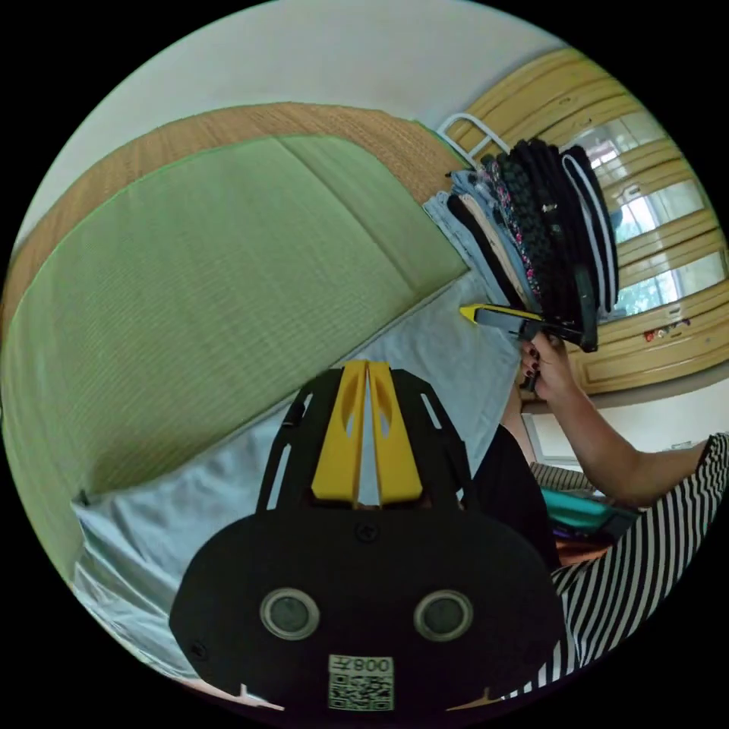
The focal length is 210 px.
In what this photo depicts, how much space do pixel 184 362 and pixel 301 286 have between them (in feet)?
0.623

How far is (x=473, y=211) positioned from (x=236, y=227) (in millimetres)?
519

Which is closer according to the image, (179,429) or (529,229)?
(179,429)

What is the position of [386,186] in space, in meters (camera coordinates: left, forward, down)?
(-0.045, 0.414, -0.460)

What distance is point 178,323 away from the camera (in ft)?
0.677

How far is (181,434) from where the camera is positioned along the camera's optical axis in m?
0.189

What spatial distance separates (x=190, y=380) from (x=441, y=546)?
289mm

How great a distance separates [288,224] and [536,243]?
545 millimetres

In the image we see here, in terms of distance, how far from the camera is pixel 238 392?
0.231m

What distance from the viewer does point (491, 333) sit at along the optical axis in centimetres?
46.4

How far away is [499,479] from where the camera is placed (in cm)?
36.5

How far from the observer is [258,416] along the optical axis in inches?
9.24

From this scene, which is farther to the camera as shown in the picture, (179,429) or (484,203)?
(484,203)

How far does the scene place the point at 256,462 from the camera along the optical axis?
211 mm

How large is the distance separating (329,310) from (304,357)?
3.17 inches

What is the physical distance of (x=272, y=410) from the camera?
24.2cm

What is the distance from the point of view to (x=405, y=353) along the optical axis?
33.0cm

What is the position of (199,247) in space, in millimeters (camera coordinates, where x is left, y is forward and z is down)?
(250, 225, -184)

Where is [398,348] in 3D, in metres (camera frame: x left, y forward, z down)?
(-0.046, 0.326, -0.035)

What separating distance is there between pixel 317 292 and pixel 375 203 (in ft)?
0.916
